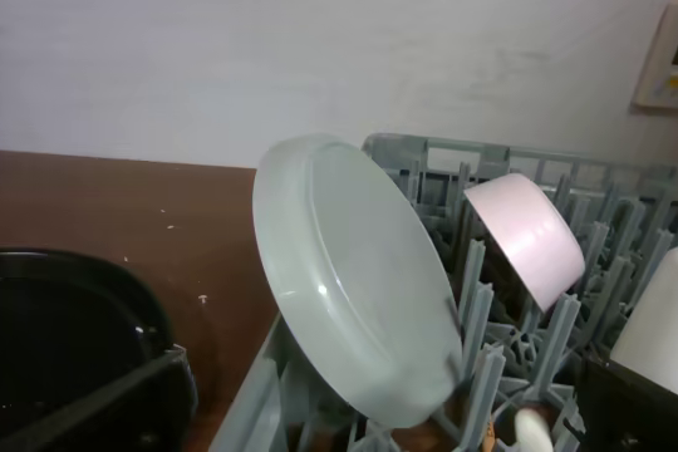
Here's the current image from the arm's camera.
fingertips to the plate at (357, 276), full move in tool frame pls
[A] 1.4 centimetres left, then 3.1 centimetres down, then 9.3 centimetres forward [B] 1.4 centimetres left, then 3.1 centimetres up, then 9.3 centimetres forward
[A]

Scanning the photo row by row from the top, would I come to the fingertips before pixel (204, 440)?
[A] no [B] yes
[B]

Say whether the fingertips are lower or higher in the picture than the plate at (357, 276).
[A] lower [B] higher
[A]

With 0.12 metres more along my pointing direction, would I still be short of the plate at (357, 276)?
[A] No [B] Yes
[A]

